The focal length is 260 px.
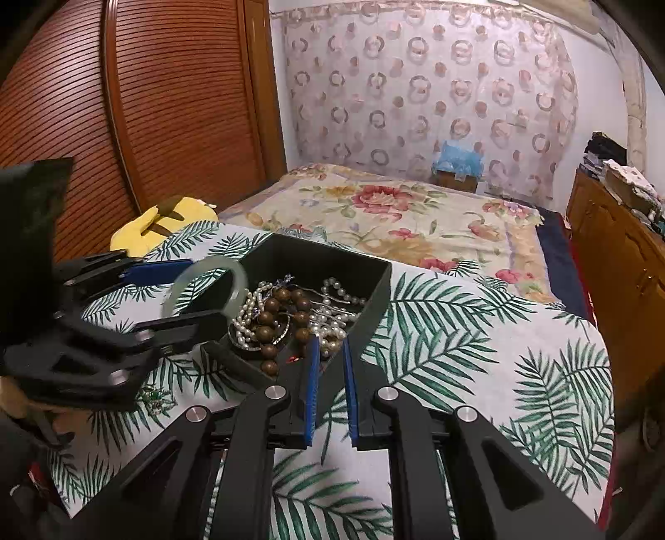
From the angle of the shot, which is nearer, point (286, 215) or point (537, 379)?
point (537, 379)

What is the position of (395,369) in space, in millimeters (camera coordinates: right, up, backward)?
(52, -72, -193)

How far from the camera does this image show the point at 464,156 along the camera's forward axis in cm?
153.9

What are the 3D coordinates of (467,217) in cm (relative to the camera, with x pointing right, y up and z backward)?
(57.0, 26.2, -94.3)

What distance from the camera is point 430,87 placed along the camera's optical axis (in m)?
1.348

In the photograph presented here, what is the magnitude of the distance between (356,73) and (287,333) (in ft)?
6.809

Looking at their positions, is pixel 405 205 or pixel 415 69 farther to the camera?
pixel 415 69

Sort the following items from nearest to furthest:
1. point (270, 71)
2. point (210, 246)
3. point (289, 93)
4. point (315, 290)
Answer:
1. point (315, 290)
2. point (210, 246)
3. point (270, 71)
4. point (289, 93)

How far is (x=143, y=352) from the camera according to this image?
9.0 cm

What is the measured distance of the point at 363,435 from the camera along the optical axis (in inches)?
2.60

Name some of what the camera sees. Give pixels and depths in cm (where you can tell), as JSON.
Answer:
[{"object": "small green trinket", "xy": [156, 399], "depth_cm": 17.9}, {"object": "tangled pearls", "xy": [333, 324], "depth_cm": 20.9}, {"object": "wooden beads", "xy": [269, 306], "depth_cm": 21.9}, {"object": "bangle", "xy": [208, 268]}]

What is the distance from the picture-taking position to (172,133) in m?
0.735

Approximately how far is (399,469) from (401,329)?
178 mm

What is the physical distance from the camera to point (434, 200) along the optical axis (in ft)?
3.474

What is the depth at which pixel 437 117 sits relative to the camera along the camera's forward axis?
1.488 metres

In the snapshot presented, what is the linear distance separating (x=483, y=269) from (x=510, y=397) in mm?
629

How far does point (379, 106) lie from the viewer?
160.3 centimetres

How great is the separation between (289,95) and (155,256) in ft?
6.966
